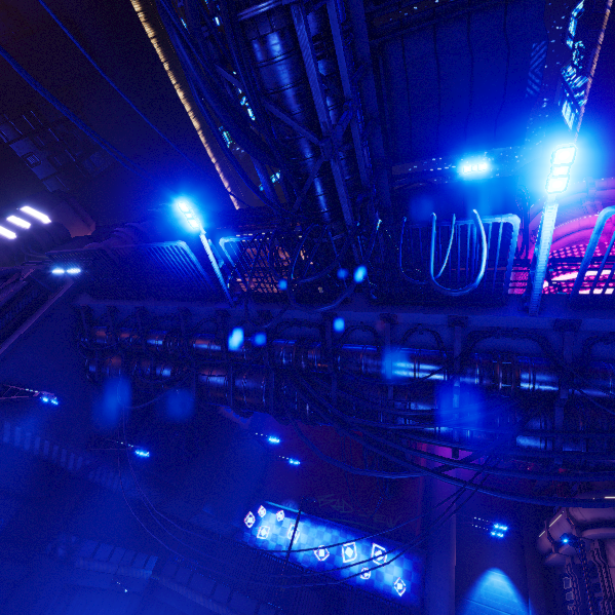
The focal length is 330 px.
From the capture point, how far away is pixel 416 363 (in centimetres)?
796

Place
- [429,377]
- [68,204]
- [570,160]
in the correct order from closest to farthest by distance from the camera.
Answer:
[570,160] → [429,377] → [68,204]

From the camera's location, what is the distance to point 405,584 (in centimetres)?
1928

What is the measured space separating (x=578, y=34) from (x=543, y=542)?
100048mm

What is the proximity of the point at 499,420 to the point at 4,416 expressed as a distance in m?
15.2

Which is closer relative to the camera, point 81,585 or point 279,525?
point 81,585

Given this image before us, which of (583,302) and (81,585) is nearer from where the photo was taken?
(583,302)

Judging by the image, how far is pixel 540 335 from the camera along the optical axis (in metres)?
7.07

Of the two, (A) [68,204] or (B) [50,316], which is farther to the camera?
(A) [68,204]

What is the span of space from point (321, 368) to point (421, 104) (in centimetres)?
884

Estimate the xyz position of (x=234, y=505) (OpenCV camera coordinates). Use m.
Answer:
(-5.10, 13.85, 23.22)

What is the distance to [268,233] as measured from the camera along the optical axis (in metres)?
7.47

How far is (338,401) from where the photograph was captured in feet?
29.8

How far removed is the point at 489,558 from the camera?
23905 millimetres

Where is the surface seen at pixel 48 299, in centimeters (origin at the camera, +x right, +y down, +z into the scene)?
(-1000, -32, 1268)

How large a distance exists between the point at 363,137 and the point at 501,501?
1144 inches

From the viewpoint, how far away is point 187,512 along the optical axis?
1997 cm

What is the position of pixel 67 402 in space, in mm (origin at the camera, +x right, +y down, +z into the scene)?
(-9461, 3753, 12990)

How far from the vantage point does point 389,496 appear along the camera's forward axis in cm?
2002

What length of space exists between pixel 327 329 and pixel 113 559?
53.2 feet

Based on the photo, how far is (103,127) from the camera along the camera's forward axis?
77.2m

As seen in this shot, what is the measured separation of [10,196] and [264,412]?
3588 inches

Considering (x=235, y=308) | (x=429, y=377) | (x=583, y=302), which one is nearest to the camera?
(x=583, y=302)
